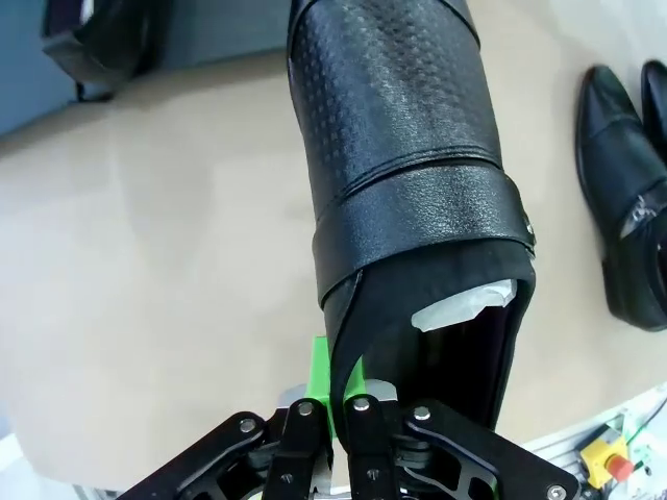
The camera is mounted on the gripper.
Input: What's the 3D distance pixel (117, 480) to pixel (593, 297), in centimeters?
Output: Estimated: 55.6 cm.
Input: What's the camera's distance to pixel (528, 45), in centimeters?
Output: Close to 31.3 cm.
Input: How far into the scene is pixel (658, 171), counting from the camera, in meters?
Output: The depth is 0.253 m.
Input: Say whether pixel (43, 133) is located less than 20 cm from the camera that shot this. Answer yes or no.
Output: No.
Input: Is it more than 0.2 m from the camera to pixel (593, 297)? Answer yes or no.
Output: Yes.
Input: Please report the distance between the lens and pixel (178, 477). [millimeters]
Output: 76 mm.
